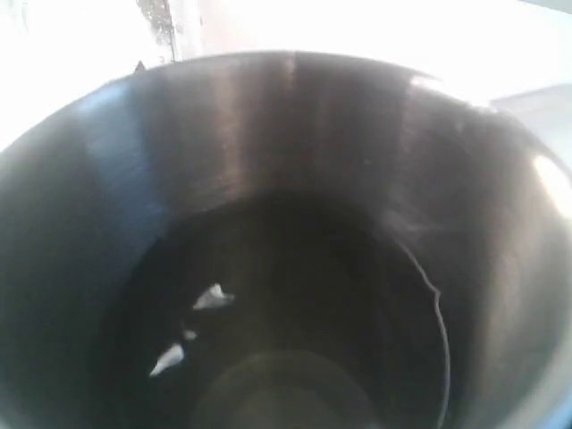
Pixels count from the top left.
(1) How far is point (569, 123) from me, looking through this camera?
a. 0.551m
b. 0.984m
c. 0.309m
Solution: c.
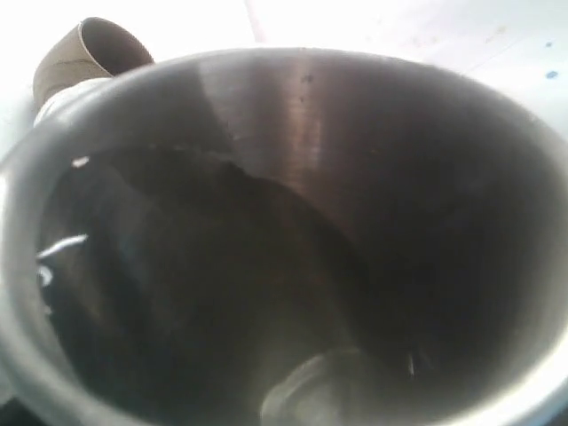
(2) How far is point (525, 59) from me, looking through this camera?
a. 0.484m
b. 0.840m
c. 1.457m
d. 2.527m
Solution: a.
